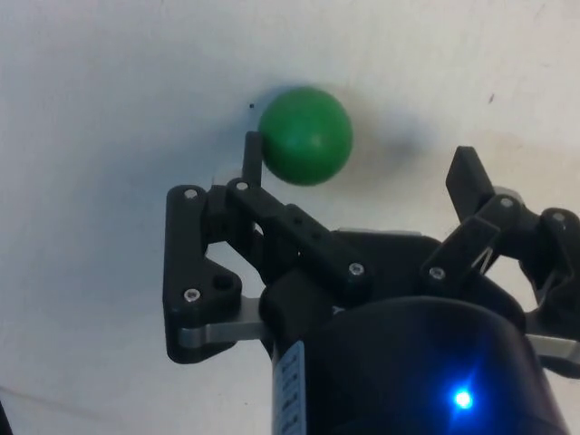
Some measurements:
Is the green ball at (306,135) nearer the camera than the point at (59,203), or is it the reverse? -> green ball at (306,135)
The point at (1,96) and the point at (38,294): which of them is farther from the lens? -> point at (38,294)
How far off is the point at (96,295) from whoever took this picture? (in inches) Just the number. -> 14.4
